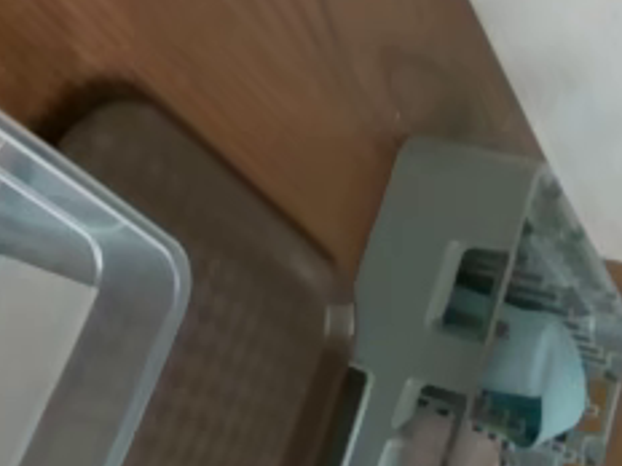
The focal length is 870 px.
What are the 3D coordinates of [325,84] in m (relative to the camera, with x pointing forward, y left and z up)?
(0.525, -0.009, 0.091)

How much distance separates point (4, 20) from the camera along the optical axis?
1.063 feet

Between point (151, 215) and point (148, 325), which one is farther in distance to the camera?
point (151, 215)

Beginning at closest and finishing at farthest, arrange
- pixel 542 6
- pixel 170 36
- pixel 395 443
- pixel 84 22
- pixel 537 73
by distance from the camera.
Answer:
1. pixel 84 22
2. pixel 170 36
3. pixel 395 443
4. pixel 542 6
5. pixel 537 73

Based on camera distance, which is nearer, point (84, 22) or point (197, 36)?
point (84, 22)

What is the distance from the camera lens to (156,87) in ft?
1.318

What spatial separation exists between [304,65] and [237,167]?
0.080m

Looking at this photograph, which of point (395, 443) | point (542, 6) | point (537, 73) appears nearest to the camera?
point (395, 443)

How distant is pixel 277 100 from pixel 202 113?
0.211 ft

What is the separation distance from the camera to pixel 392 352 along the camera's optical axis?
570mm

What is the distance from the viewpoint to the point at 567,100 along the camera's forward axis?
2.582 feet

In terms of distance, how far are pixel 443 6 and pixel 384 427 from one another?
1.010 ft

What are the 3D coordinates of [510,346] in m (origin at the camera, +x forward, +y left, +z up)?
(0.639, -0.145, -0.082)

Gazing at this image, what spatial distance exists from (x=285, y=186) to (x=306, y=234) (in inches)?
1.64

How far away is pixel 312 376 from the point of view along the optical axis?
0.571 m

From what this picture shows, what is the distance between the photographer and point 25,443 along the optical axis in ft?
0.941

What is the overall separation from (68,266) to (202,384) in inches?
7.31

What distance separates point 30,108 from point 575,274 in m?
0.577

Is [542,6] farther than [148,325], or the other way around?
[542,6]

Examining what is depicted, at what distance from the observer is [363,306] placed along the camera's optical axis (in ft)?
1.926

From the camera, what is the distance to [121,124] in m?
0.380

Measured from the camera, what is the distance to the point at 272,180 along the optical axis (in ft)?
1.630

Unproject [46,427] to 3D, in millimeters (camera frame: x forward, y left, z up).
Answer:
(287, 86, -63)
